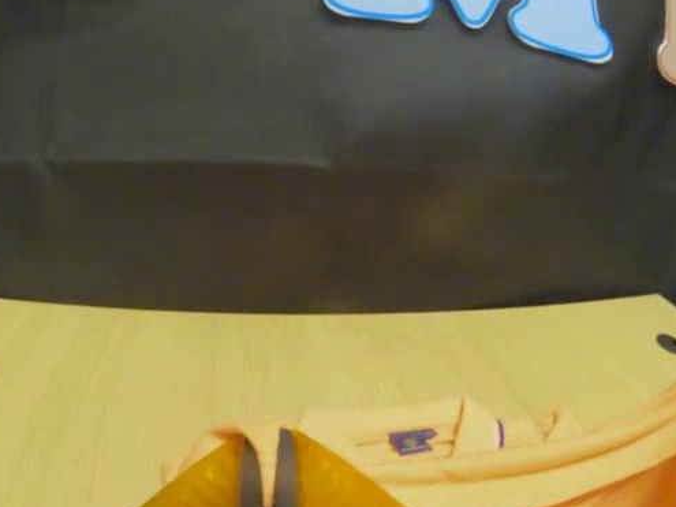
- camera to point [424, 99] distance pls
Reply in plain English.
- From the lens, point [424, 99] is about 0.419 m away.
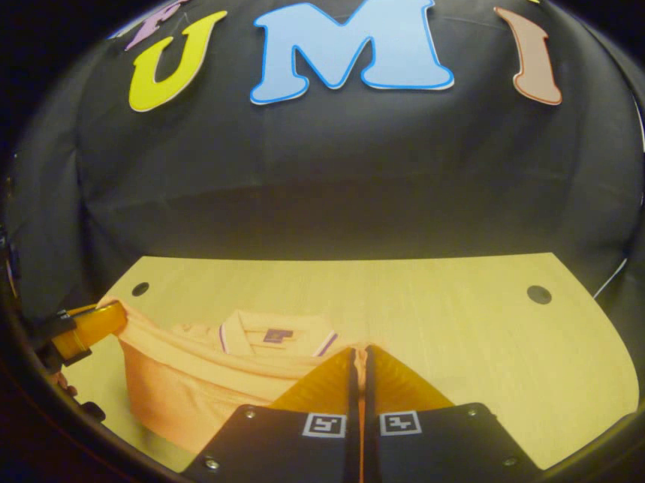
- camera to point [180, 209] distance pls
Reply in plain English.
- From the lens, point [180, 209] is about 0.476 m away.
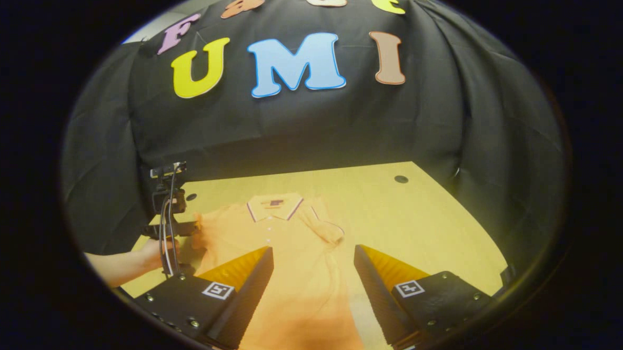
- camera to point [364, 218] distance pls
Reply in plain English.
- From the lens, point [364, 218] is about 0.419 m away.
